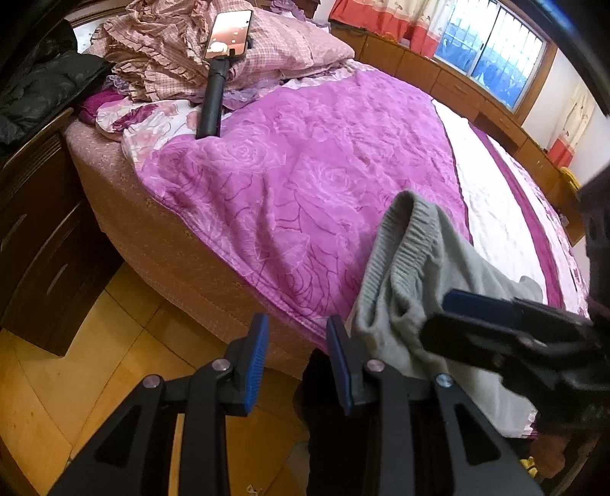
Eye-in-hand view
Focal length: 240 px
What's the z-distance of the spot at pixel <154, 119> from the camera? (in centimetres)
22.8 cm

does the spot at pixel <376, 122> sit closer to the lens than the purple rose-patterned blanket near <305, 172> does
nope

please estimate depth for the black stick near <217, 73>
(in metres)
0.251 m

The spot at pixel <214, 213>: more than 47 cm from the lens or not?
nope

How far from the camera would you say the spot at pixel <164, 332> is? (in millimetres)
533 mm

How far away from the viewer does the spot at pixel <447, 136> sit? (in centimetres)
52.4 cm

